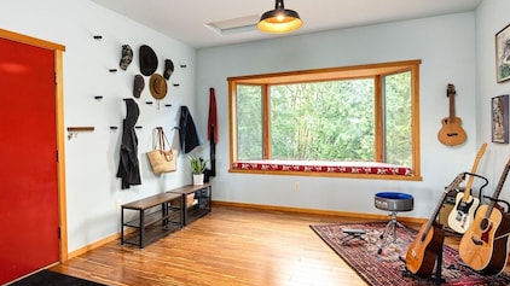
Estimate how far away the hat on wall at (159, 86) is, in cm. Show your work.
Opposite edges: (158, 73), (158, 100)
True size ≈ 37.9 cm
Size in the image = 100 - 73 = 27 px
Focal length ≈ 300 px
Depth = focal length * true size / size in the image = 300 * 37.9 / 27 = 421.1 cm
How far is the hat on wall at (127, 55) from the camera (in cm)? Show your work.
Opposite edges: (128, 44), (124, 70)
True size ≈ 31.7 cm
Size in the image = sqrt((128 - 124)^2 + (70 - 44)^2) = 26 px
Depth = focal length * true size / size in the image = 300 * 31.7 / 26 = 365.8 cm
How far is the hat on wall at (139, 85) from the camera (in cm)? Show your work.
Opposite edges: (139, 74), (137, 99)
True size ≈ 31.4 cm
Size in the image = sqrt((139 - 137)^2 + (99 - 74)^2) = 25 px
Depth = focal length * true size / size in the image = 300 * 31.4 / 25 = 376.8 cm
